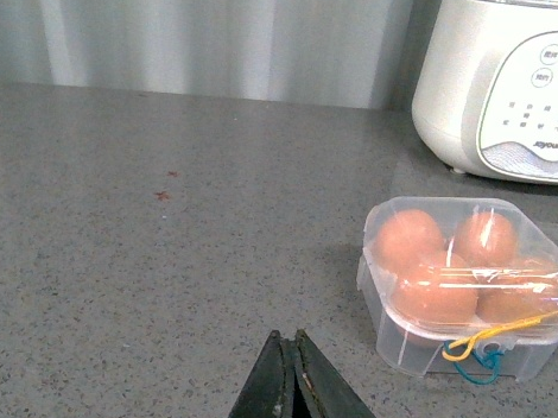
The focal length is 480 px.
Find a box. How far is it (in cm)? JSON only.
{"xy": [454, 270], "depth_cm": 23.2}
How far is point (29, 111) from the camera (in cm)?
60.5
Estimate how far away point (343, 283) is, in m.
0.322
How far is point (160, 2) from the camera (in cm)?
64.4
